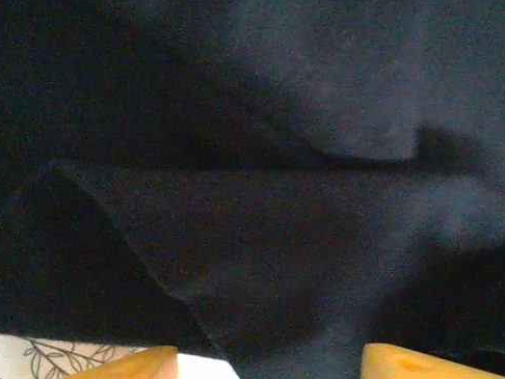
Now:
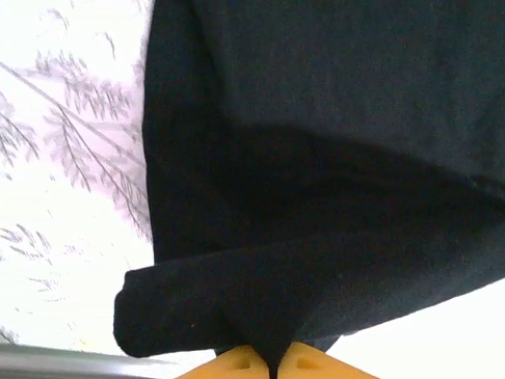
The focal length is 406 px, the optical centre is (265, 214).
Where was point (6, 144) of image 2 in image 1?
out of view
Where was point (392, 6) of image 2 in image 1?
[482, 76]
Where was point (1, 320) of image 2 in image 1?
out of view
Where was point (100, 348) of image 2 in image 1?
out of view
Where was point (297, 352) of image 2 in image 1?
on the gripper
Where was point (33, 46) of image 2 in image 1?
out of view
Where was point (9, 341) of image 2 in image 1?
out of view
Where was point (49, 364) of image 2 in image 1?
out of view
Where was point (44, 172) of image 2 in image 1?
out of view
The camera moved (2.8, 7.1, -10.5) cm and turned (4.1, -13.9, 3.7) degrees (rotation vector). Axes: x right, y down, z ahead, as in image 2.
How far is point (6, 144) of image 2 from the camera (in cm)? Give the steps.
Same point in image 1: out of view, so can't triangulate
Estimated depth: about 18.9 cm
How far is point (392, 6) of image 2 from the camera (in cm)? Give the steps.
Same point in image 1: (482, 76)
Lens distortion: small
With the camera's turn undone = (482, 76) rotated by (-4.1, 13.9, -3.7) degrees = (612, 67)
Disparity in x = 612 - 392 = 220 px
Pixels from centre = 612 - 265 = 347 px
Depth = (focal length * move right - pixels from centre * move ahead) / disparity = (406 * 2.8 - 347 * (-10.5)) / 220 = (1136.8 - (-3643.5)) / 220 = 4780.3 / 220 = 21.7 cm
